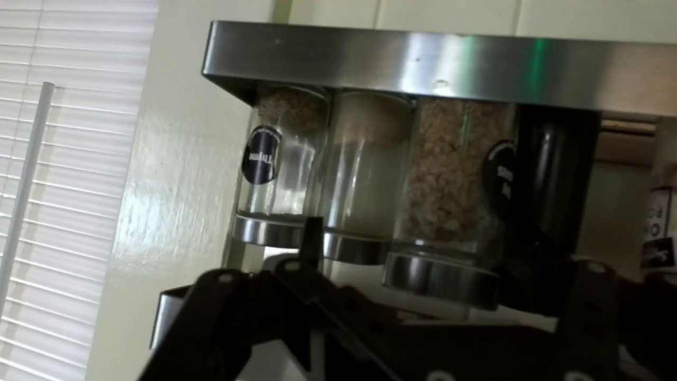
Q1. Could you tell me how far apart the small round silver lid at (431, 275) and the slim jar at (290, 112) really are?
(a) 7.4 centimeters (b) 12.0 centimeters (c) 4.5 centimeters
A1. (b)

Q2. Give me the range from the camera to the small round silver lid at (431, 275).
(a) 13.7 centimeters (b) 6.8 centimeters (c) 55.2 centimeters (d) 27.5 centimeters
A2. (a)

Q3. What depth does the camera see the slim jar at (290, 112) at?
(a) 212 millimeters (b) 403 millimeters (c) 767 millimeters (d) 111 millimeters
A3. (a)

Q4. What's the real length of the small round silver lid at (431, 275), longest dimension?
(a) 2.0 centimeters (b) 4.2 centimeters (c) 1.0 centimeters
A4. (b)

